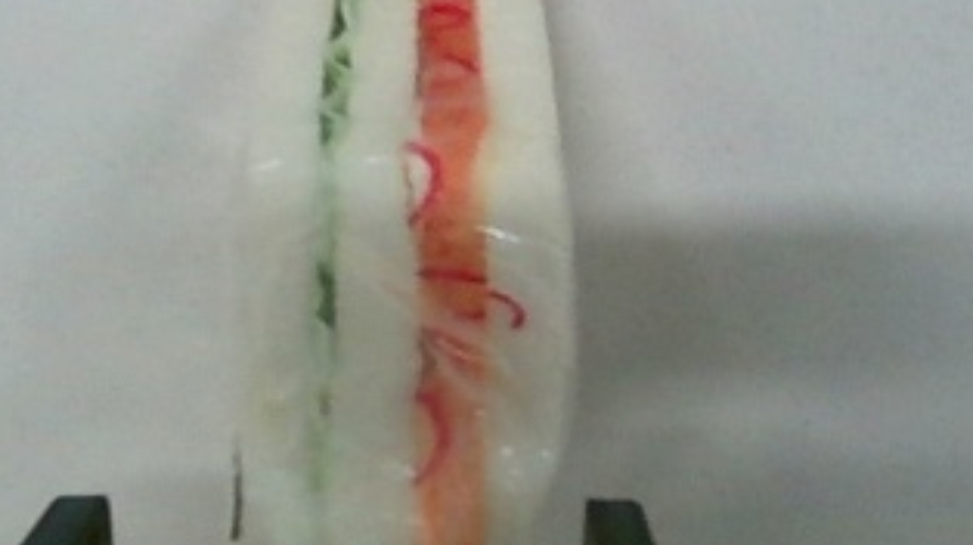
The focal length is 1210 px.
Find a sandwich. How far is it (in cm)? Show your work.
Pixel: (395, 329)
Opposite edges: (237, 356), (574, 362)
Size in the image = sqrt((574 - 237)^2 + (362 - 356)^2) = 337 px
Physical size ≈ 5.0 cm
Depth = focal length * physical size / size in the image = 1210 * 5.0 / 337 = 18.0 cm
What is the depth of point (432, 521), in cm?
17.0
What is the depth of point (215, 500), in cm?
24.7
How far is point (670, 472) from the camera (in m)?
0.25
